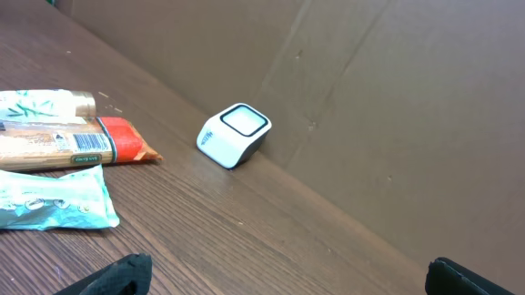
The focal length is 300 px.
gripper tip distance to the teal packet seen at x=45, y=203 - 10.7 inches
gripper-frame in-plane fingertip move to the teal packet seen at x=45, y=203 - left: 8.5 inches, down: 2.7 inches
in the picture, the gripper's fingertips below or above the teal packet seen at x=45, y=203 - below
